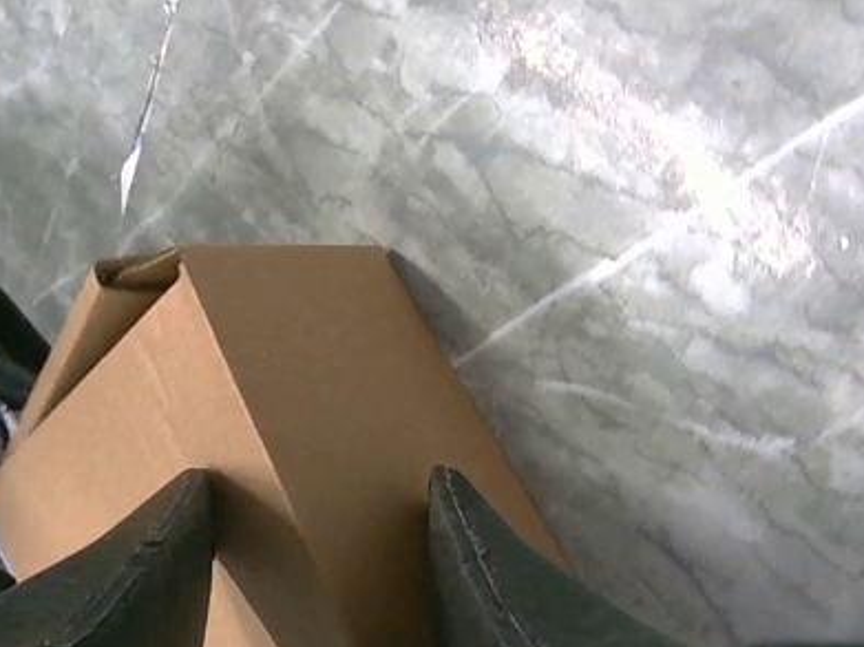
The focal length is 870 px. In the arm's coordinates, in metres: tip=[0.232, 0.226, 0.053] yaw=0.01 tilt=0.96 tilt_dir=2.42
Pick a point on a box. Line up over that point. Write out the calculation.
Box: pixel (286, 372)
Spot straight below the gripper: (451, 438)
Error right in the picture ≈ -0.003 m
Error up in the picture ≈ 0.020 m
Picture right, in the arm's axes = (cos(yaw), sin(yaw)) = (cos(0.01), sin(0.01)) = (1.000, 0.010)
Picture up, in the arm's axes = (-sin(yaw), cos(yaw)) = (-0.010, 1.000)
Move = error right × picture right + error up × picture up = -0.003 × (1.000, 0.010) + 0.020 × (-0.010, 1.000) = (-0.003, 0.020) m
Goal = tip + move = (0.232, 0.226) + (-0.003, 0.020) = (0.229, 0.246) m
Length of the move = √((-0.003)² + 0.020²) = 0.02022 m
Lined up to begin with (within 0.02 m)? 0.02022 ≥ 0.02, so no
